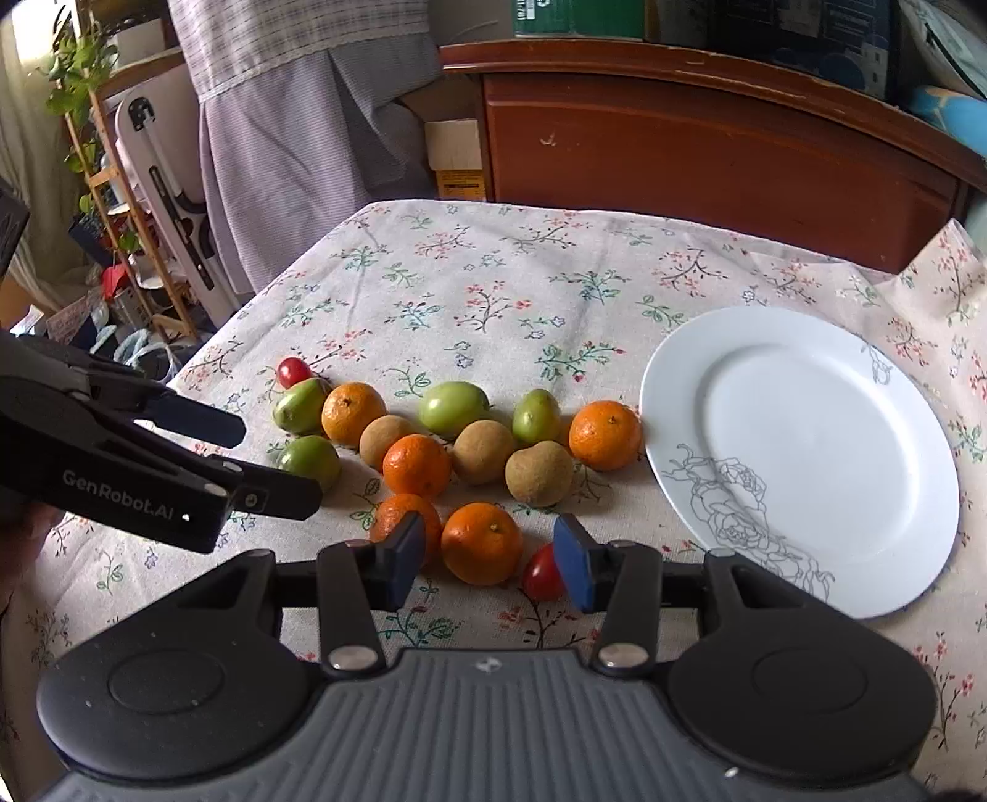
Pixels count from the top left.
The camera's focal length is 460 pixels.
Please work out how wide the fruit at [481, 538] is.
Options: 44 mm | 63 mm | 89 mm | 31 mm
31 mm
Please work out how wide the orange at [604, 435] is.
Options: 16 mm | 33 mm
33 mm
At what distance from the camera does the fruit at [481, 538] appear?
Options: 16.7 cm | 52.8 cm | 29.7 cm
16.7 cm
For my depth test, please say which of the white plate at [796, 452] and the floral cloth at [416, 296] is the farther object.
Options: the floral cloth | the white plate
the floral cloth
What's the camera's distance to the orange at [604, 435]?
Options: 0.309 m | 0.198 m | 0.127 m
0.198 m
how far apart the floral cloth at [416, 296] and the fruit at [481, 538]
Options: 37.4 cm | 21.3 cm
21.3 cm
